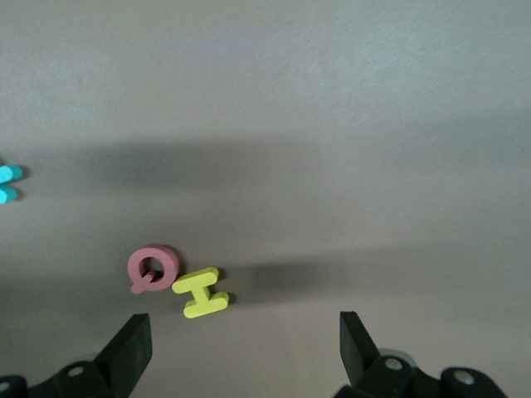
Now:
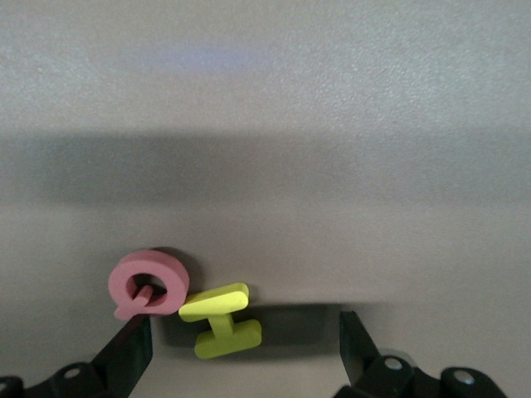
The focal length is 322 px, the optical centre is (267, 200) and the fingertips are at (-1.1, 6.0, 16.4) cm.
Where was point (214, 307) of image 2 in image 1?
[194, 283]
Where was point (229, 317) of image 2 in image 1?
[205, 289]
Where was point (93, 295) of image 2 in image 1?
[117, 273]
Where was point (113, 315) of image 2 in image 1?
[130, 290]
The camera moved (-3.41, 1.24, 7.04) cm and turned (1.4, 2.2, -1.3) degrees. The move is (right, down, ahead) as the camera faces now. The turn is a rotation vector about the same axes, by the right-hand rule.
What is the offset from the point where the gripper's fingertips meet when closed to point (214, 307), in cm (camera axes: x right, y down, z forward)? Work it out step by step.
In image 1: (194, 283)
Lens distortion: small
Corrected for the turn = (194, 283) rotated by (-1.4, -2.2, 1.3) degrees = (178, 290)
Disparity in x = 178 - 214 = -36 px
Pixels from centre = 178 - 267 = -89 px
Depth = (focal length * move right - pixels from centre * move ahead) / disparity = (322 * (-3.41) - (-89) * 7.04) / (-36) = (-1098.02 - (-626.56)) / (-36) = -471.46 / (-36) = 13.1 cm
Right of the camera = (x - centre x) * depth / focal length = (214 - 267) * 13.1 / 322 = -2.2 cm
Down from the camera = (y - centre y) * depth / focal length = (307 - 200) * 13.1 / 322 = 4.4 cm
Offset = (right, down, depth) - fingertips = (-2.2, 4.4, 13.1) - (-1.1, 6.0, 16.4) = (-1.1, -1.6, -3.3) cm
Between the fingers? no
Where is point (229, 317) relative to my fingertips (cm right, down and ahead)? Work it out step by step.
In image 1: (205, 289)
Lens distortion: small
Corrected for the turn = (205, 289) rotated by (-1.4, -2.2, 1.3) degrees = (189, 297)
Disparity in x = 189 - 229 = -40 px
Pixels from centre = 189 - 267 = -78 px
Depth = (focal length * move right - pixels from centre * move ahead) / disparity = (322 * (-3.41) - (-78) * 7.04) / (-40) = (-1098.02 - (-549.12)) / (-40) = -548.9 / (-40) = 13.7 cm
Right of the camera = (x - centre x) * depth / focal length = (229 - 267) * 13.7 / 322 = -1.6 cm
Down from the camera = (y - centre y) * depth / focal length = (317 - 200) * 13.7 / 322 = 5.0 cm
Offset = (right, down, depth) - fingertips = (-1.6, 5.0, 13.7) - (-1.1, 6.0, 16.4) = (-0.5, -1.0, -2.7) cm
Between the fingers? maybe
